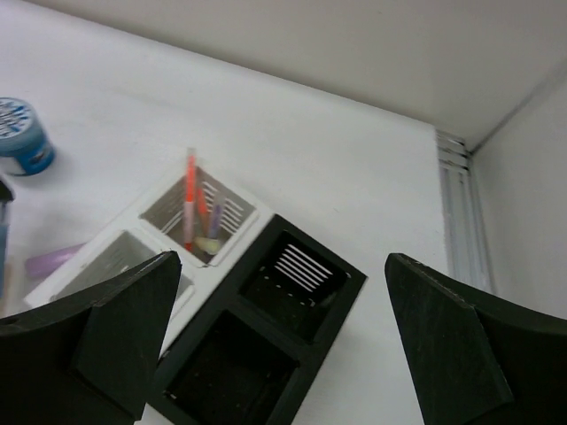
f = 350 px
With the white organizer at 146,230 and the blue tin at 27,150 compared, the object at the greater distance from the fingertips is the blue tin.
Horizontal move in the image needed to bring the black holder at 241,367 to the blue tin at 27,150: left.
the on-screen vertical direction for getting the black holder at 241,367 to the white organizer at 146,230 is up
